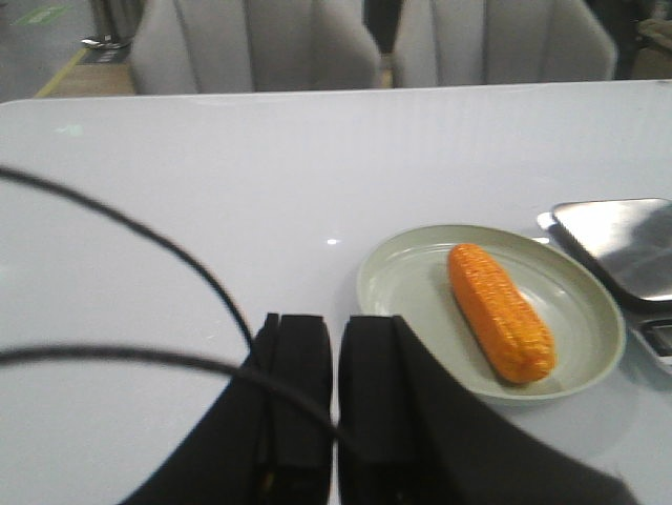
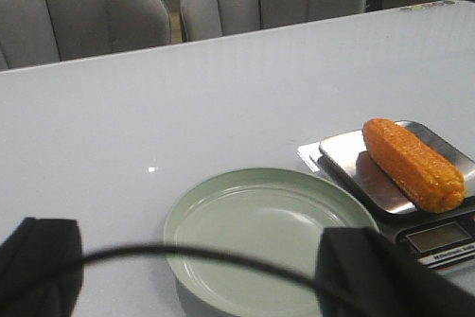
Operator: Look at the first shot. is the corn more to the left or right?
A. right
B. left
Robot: A. right
